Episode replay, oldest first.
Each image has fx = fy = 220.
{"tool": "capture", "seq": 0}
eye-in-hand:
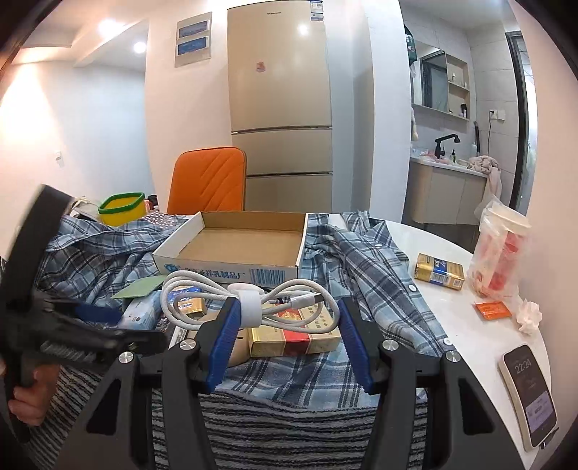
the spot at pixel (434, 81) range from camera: 111.0 cm.
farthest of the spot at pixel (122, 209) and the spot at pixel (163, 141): The spot at pixel (163, 141).
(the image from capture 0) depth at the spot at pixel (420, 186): 119.8 cm.
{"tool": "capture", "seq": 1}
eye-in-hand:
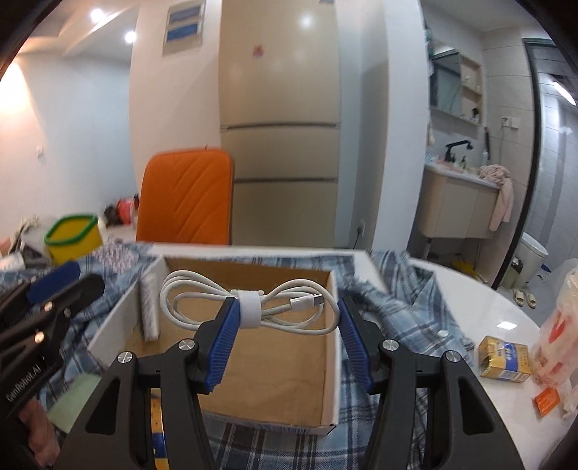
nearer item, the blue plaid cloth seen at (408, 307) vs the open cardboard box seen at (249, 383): The open cardboard box.
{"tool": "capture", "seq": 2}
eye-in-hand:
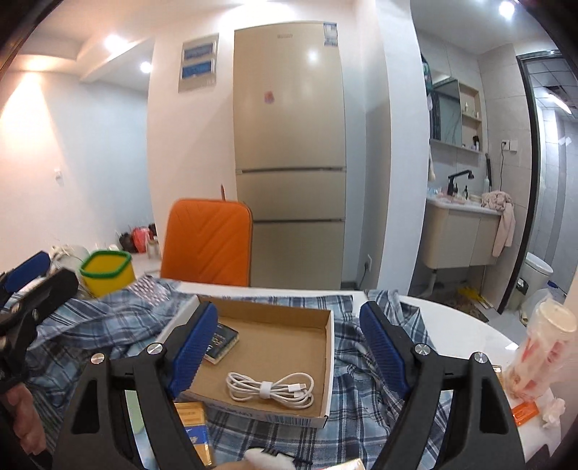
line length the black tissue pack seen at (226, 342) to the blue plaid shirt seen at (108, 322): 22.0 cm.
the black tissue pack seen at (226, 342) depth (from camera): 29.3 cm.
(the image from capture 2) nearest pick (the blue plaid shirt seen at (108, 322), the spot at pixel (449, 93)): The blue plaid shirt seen at (108, 322).
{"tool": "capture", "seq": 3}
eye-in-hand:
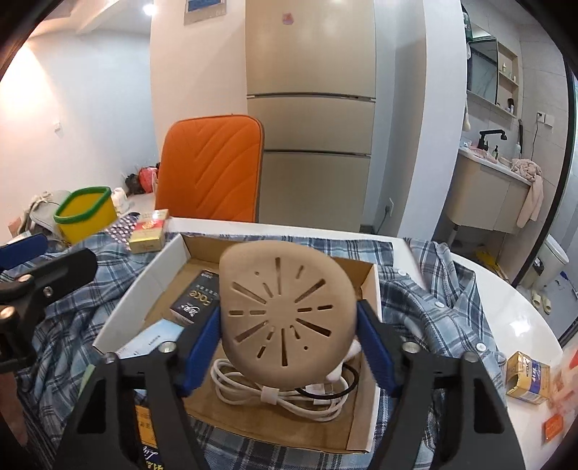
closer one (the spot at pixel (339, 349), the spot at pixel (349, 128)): The spot at pixel (339, 349).
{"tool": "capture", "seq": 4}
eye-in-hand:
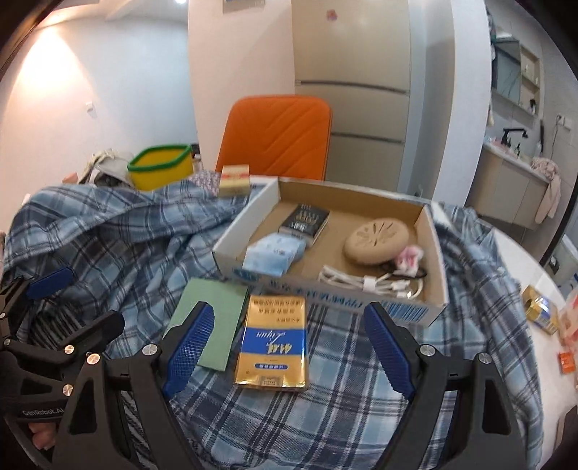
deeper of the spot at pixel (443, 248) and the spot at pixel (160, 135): The spot at pixel (160, 135).
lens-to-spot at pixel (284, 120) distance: 46.3 cm.
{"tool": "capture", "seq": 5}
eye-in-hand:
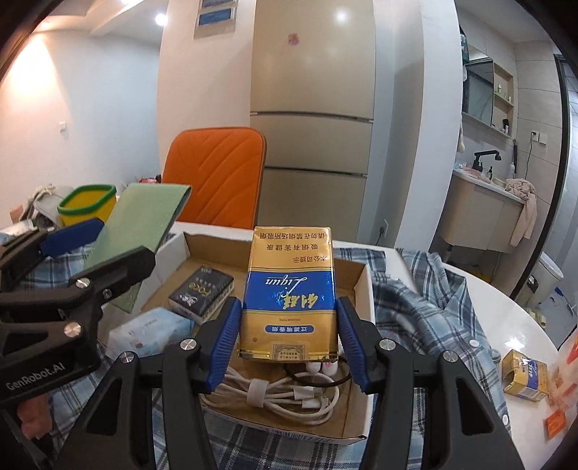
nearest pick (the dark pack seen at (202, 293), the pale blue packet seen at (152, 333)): The pale blue packet.
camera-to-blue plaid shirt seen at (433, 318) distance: 17.5 cm.
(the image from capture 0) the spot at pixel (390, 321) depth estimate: 20.5 cm.
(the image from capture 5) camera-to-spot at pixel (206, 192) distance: 45.3 cm.
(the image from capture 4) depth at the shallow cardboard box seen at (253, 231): 30.1 cm.
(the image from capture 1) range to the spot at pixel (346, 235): 166.1 cm.
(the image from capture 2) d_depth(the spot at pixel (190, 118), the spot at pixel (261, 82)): 50.7 cm.
